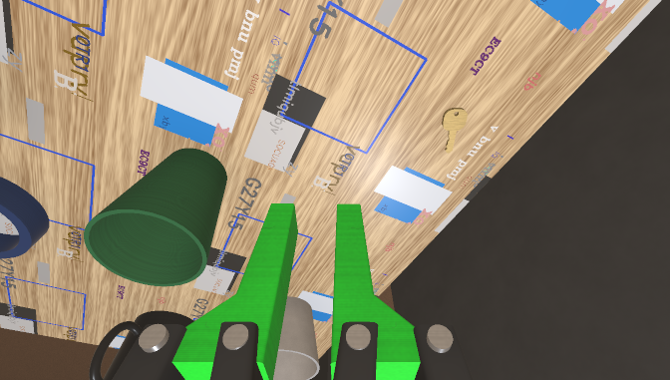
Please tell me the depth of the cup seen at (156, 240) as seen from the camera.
The cup seen at (156, 240) sits about 26.7 centimeters away.
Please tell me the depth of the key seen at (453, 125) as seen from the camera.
The key seen at (453, 125) sits about 26.4 centimeters away.
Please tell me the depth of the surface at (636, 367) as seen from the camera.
The surface at (636, 367) sits about 34.3 centimeters away.
